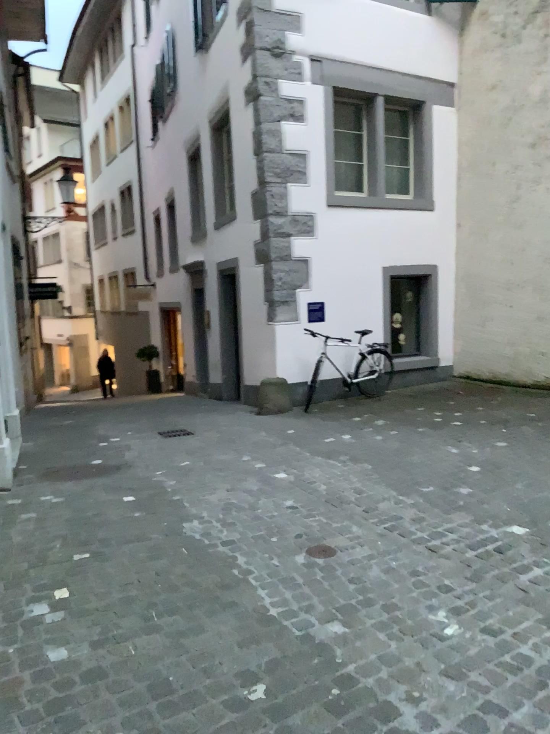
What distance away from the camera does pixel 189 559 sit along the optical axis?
3318 mm

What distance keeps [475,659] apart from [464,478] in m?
2.34

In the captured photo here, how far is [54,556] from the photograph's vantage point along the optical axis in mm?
3389

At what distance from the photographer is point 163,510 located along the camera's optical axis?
4180 mm

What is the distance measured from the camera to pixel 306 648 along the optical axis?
94.9 inches

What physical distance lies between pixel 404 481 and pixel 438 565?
1.47 m

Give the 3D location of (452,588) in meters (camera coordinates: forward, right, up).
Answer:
(2.89, 0.85, -1.08)

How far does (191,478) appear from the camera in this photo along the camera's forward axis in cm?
499

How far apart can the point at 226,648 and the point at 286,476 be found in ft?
8.42

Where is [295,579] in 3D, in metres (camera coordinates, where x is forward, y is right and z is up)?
(3.04, 0.11, -1.10)

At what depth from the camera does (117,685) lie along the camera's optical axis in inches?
86.6

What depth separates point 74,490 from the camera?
475cm

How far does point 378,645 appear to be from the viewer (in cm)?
242

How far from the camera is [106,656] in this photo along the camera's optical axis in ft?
7.80

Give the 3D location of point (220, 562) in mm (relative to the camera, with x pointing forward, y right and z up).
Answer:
(3273, -285, -1087)
